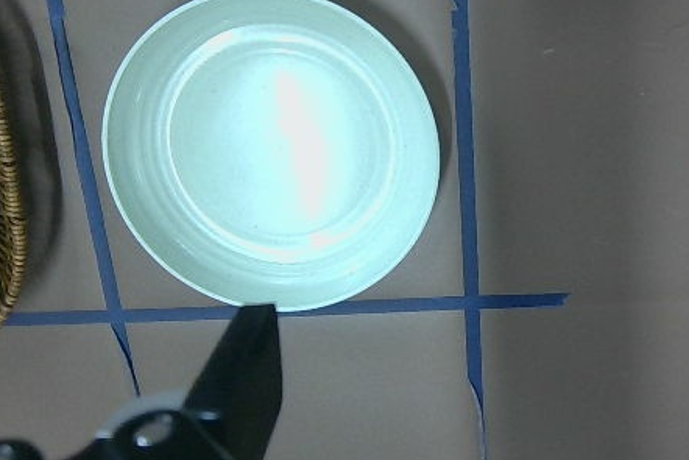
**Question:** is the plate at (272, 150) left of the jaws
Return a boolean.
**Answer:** True

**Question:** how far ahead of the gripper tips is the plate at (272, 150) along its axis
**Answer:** 28.2cm

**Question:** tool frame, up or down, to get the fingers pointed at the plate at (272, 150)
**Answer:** Down

